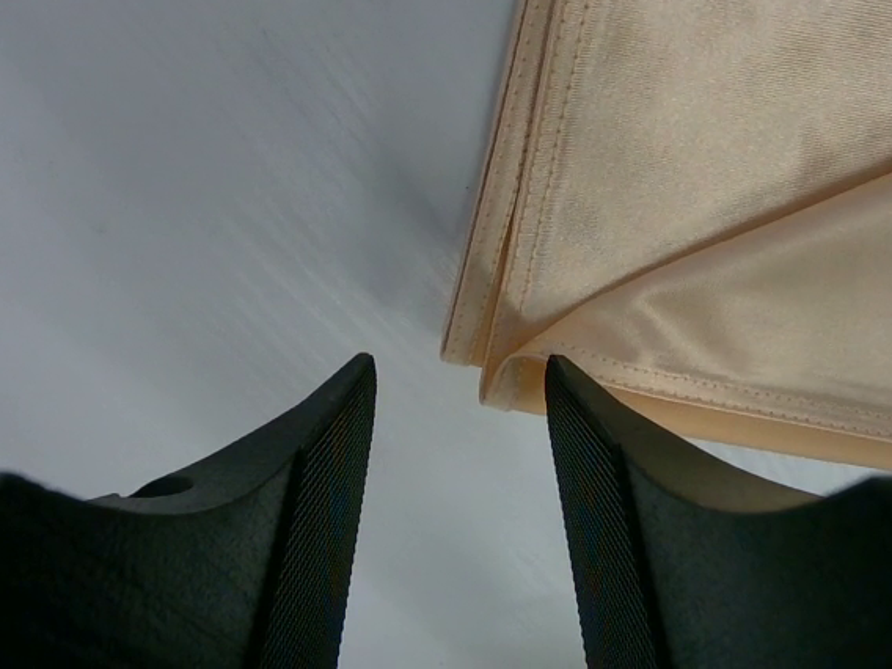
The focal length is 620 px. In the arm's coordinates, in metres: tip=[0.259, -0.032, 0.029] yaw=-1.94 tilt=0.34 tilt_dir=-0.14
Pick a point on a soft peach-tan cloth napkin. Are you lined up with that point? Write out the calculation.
Soft peach-tan cloth napkin: pixel (724, 217)
Going straight down, the gripper lands at: (464, 332)
Offset right in the picture ≈ 0.060 m
Offset up in the picture ≈ 0.035 m
Picture right, in the arm's axes = (cos(yaw), sin(yaw)) = (cos(-1.94), sin(-1.94)) = (-0.361, -0.933)
Picture up, in the arm's axes = (-sin(yaw), cos(yaw)) = (0.933, -0.361)
Move = offset right * picture right + offset up * picture up = 0.060 * (-0.361, -0.933) + 0.035 * (0.933, -0.361) = (0.011, -0.069) m
Target = tip + move = (0.259, -0.032) + (0.011, -0.069) = (0.270, -0.101) m
Length of the move = sqrt(0.011^2 + (-0.069)^2) = 0.070 m
Lined up (within 0.02 m)? 0.070 >= 0.02, so no
